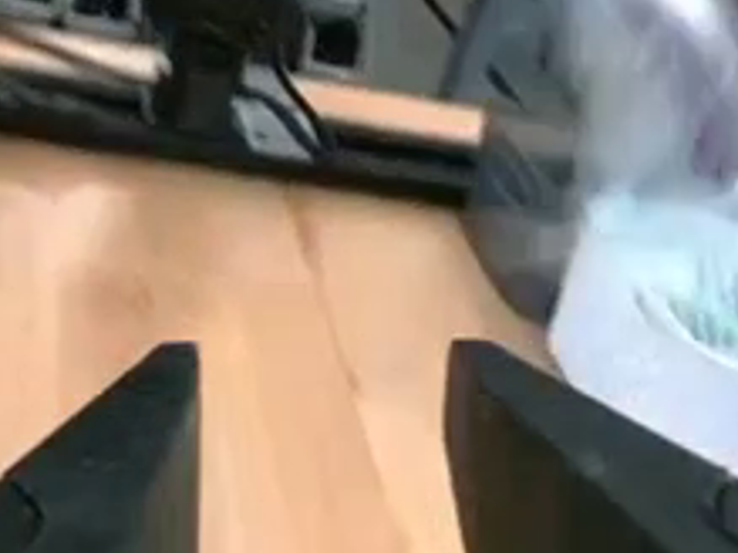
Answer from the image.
Prompt: Measure the straight-line distance from pixel [554, 402] to pixel [591, 514]. Report lengths in mm. Just the number.
Response: 17

Prompt: Please compute the straight-line distance between pixel [668, 207] and pixel [187, 379]. Report lengths in mm. Just the number.
Response: 558

Prompt: From the camera, how far is pixel [668, 207]? Report lengths in mm. Just the number.
Response: 620

